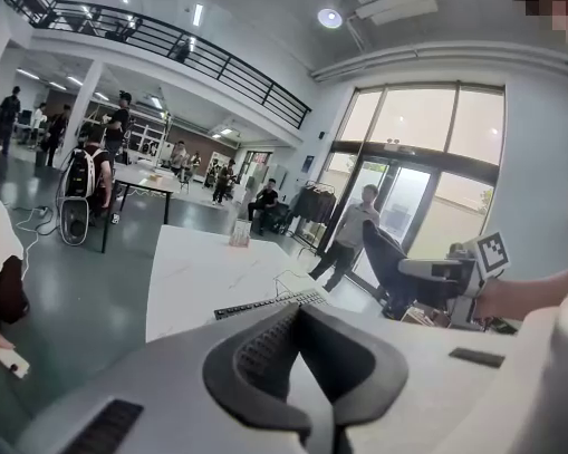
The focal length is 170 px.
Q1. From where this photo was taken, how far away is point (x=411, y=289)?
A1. around 0.24 metres

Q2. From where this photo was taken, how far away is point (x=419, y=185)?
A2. around 2.32 metres

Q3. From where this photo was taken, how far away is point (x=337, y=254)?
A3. around 2.04 metres

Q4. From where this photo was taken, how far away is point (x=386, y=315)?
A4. around 2.10 metres

